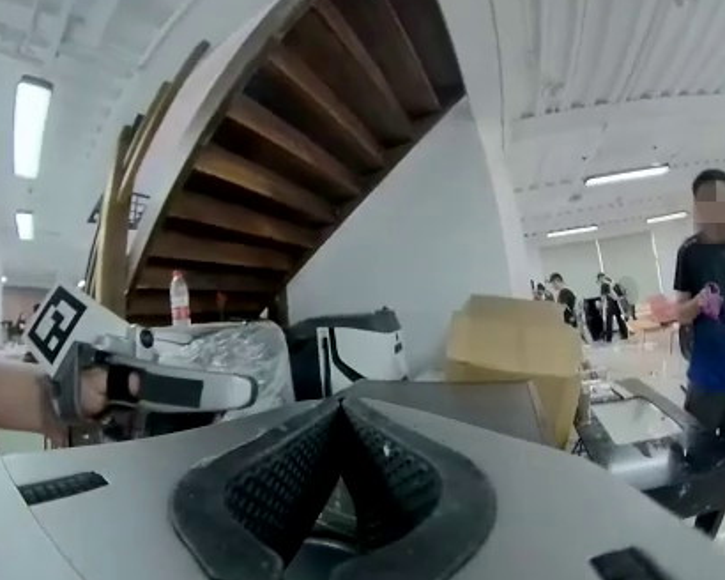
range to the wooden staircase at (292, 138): 3.9 ft
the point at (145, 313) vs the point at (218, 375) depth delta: 3.9 ft
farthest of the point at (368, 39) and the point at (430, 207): The point at (430, 207)
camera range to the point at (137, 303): 4.3 ft
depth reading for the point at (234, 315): 6.4 ft
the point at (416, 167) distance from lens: 5.7 ft
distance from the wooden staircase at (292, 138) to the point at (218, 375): 4.4 ft
